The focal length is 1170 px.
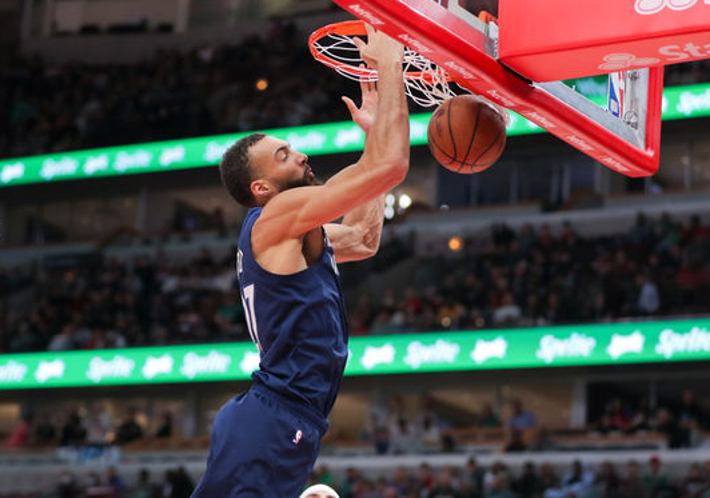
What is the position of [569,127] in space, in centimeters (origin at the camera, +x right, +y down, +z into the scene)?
(89, -50, 484)

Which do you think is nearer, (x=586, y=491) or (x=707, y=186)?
(x=586, y=491)

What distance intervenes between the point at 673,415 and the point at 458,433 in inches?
137

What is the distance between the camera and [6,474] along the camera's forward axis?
69.2 feet

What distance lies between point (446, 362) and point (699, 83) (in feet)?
21.7

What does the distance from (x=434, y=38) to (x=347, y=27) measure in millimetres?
814

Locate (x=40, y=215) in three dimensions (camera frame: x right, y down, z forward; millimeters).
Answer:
(-7941, -843, 29420)

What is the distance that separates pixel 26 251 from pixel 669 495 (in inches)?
704

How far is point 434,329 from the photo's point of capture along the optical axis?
1924 cm

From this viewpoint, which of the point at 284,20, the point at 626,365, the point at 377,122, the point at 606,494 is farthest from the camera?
the point at 284,20

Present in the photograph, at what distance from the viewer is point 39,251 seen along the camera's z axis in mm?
27232

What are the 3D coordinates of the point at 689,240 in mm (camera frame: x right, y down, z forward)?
(5408, -129, 18885)

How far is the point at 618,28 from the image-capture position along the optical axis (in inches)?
169

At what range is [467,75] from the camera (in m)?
4.46

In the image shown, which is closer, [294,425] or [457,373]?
[294,425]

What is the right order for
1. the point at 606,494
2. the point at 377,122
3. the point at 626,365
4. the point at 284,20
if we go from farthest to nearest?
the point at 284,20 → the point at 626,365 → the point at 606,494 → the point at 377,122

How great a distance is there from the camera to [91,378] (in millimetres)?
21393

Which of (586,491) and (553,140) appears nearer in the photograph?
(586,491)

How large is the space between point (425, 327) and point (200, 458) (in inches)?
177

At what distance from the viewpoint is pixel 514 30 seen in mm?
4454

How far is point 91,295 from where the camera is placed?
2330cm

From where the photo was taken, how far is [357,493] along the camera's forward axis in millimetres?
16319

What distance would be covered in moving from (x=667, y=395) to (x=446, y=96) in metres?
15.9
